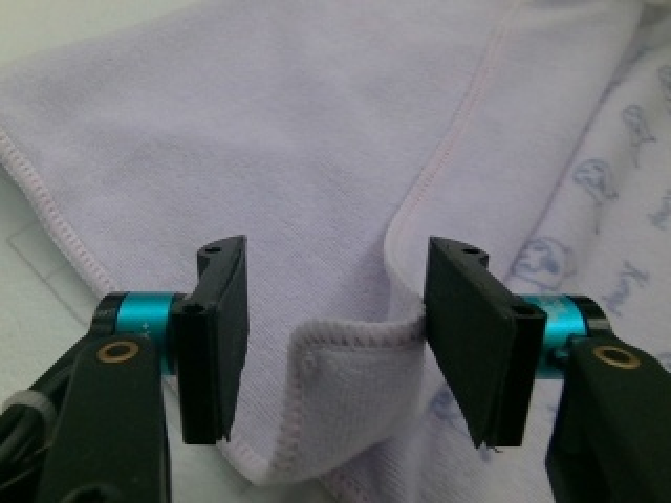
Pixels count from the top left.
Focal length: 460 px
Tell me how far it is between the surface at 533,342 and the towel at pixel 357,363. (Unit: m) I'd say 0.035 m.
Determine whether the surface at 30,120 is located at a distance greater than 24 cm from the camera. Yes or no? no
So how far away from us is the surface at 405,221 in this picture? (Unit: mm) Estimated at 176 mm.
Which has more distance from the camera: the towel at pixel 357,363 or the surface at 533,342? The towel at pixel 357,363, it's more distant.
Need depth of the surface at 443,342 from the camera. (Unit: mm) About 97 mm.
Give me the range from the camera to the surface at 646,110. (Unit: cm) It's 24.4 cm away.
